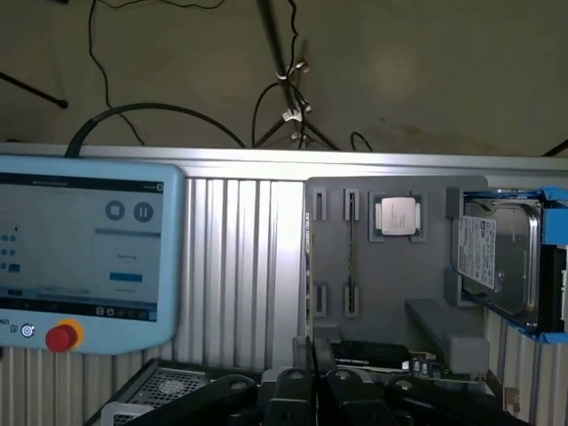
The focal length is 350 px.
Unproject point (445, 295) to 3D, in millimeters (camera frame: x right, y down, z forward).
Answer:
(187, 90, 400)

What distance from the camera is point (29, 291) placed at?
16.35 inches

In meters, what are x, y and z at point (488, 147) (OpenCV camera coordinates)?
(0.709, -0.240, 1.196)

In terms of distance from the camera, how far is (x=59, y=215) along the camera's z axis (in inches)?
16.14

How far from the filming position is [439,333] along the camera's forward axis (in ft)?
0.997

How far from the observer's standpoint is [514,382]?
1.338 ft

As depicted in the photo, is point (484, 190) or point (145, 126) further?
point (145, 126)

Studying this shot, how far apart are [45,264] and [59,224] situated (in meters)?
0.052

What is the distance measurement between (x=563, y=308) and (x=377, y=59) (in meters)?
1.155

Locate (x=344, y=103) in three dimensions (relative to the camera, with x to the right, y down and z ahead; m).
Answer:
(0.216, -0.401, 1.229)

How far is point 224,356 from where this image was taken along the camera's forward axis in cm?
43.7

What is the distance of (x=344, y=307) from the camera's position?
16.26 inches

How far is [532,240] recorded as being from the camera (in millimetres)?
258

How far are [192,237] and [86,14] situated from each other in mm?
1313

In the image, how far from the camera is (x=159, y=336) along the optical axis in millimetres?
403

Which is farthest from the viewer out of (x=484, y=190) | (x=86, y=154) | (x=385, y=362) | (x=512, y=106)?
(x=512, y=106)

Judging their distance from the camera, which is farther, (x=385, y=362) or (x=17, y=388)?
(x=17, y=388)

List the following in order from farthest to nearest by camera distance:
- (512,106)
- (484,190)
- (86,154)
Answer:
1. (512,106)
2. (86,154)
3. (484,190)

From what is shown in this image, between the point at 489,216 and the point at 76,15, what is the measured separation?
1.561 meters

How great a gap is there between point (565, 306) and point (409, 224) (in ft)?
0.537

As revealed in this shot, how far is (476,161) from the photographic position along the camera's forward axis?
0.403m

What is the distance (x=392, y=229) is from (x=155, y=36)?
125.2 cm

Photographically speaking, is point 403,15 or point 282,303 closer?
point 282,303
